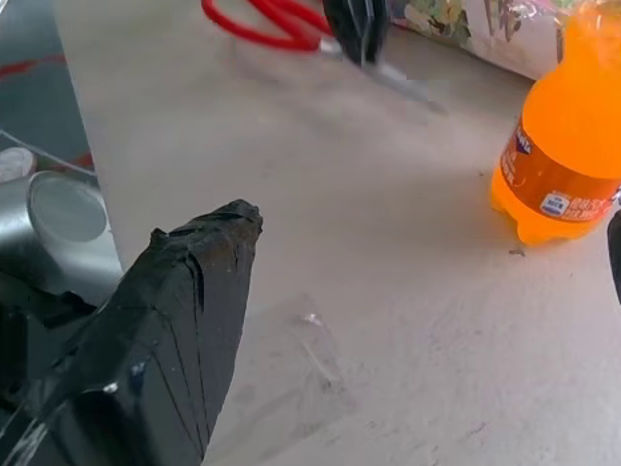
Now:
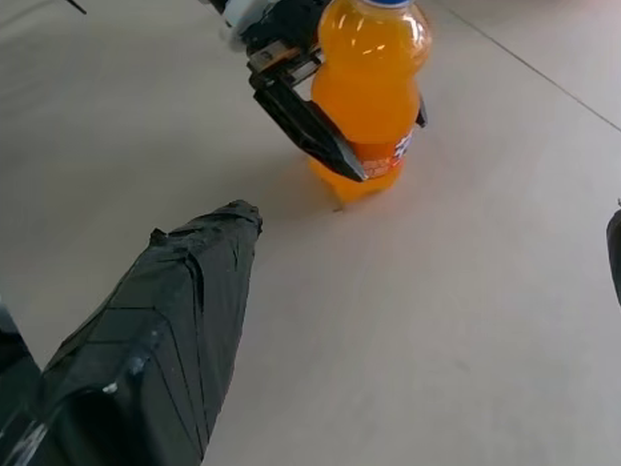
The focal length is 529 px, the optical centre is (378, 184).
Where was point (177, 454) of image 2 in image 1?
on the gripper
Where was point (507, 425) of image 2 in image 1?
out of view
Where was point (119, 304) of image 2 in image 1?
on the gripper
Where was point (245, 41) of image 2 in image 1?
moved
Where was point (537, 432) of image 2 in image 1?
out of view
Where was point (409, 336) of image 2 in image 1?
[595, 435]
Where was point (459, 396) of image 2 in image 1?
out of view
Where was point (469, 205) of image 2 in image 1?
out of view
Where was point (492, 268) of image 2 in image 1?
out of view
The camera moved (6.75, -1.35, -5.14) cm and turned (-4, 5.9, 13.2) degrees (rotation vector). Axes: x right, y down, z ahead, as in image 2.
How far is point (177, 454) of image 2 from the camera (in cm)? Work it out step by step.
In image 1: it moves with the camera, so can't triangulate
Depth by eye ≈ 6.6 cm
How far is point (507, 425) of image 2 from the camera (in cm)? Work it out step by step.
In image 1: out of view, so can't triangulate
Depth by eye ≈ 25.2 cm
